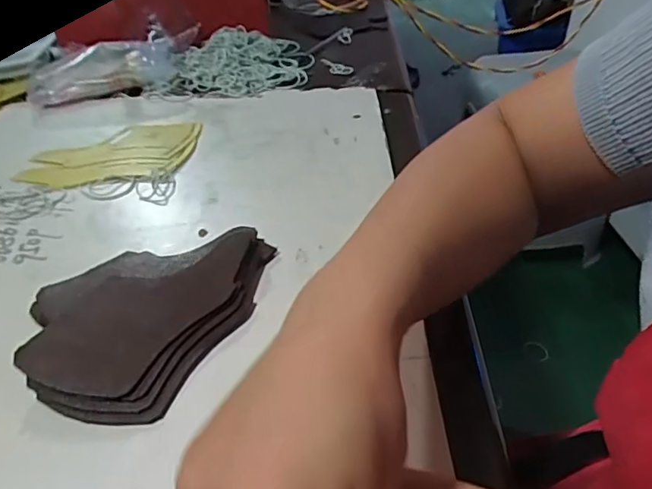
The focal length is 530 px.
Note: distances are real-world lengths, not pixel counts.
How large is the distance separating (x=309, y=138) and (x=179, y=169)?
0.396 feet

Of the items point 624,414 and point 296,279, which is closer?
point 624,414

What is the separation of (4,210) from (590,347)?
1204 mm

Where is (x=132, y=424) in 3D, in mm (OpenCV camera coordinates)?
(-103, 96, 280)

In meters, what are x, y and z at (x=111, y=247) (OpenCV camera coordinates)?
(-0.159, 0.002, 0.391)

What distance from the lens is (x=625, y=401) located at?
215 millimetres

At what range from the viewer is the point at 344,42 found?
71.7cm

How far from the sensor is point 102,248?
1.284 ft

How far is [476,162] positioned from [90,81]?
0.479 m

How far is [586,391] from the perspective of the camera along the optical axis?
3.973 feet

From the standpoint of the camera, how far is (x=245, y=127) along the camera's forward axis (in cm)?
52.1

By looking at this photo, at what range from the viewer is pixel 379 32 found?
744mm

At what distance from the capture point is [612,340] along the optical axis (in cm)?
122.2

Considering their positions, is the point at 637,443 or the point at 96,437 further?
the point at 96,437

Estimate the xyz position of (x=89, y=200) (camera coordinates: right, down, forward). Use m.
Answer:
(-0.198, -0.036, 0.441)

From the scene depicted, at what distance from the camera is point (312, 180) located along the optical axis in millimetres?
454

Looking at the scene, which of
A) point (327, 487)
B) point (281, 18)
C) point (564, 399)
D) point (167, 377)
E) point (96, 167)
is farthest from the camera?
point (564, 399)

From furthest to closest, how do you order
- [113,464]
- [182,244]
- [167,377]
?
1. [182,244]
2. [167,377]
3. [113,464]

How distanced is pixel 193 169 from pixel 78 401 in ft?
0.769

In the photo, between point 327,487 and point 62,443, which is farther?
point 62,443

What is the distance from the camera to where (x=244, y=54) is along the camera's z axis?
648 millimetres

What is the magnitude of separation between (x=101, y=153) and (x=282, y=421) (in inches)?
16.20

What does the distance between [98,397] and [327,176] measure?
0.255 metres
